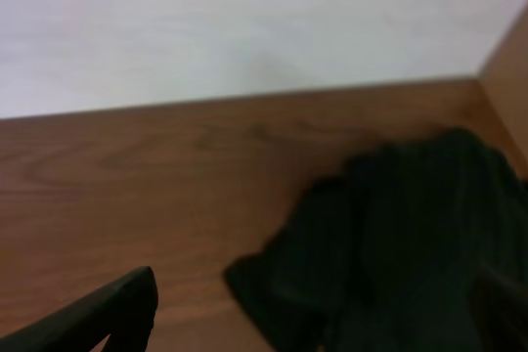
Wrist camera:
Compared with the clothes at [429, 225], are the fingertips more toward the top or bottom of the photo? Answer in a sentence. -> The fingertips are nearer the bottom of the photo than the clothes at [429, 225].
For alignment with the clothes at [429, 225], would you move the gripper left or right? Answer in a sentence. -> In the photo, the clothes at [429, 225] are found to the right of the gripper.
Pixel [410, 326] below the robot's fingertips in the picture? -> Yes.
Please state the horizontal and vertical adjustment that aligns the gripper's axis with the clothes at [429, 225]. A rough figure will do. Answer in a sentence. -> Aligning the claw with the clothes at [429, 225] in the tool frame takes 15 centimeters to the right and 16 centimeters down.
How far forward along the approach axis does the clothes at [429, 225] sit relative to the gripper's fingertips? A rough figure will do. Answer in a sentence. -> The remaining forward travel before the fingers are even with the clothes at [429, 225] is 27 centimeters.
